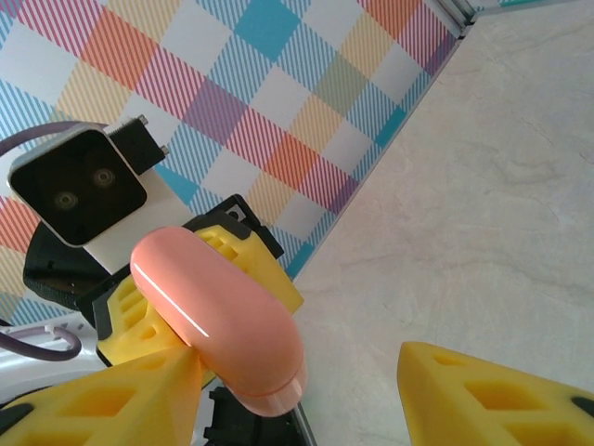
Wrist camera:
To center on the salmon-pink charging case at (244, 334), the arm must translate left.
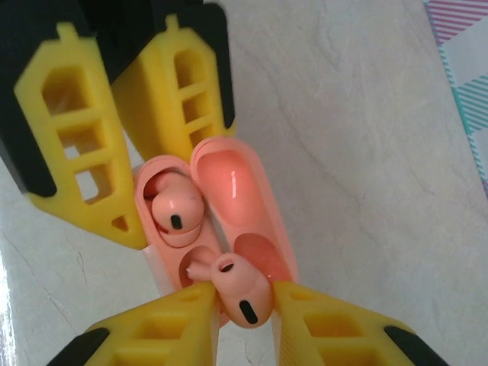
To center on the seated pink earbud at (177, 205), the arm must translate left.
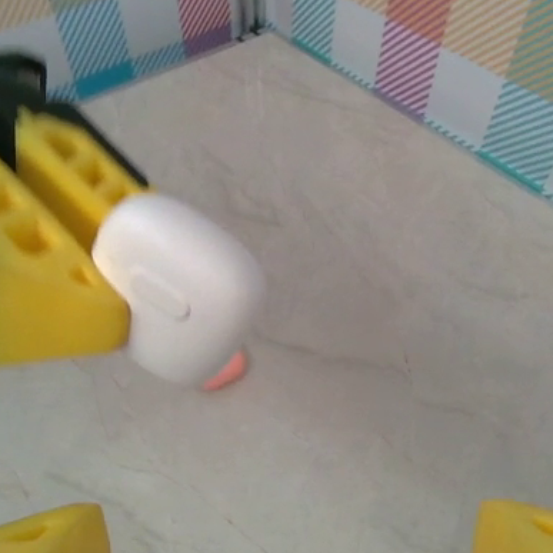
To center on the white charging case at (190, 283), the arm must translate left.
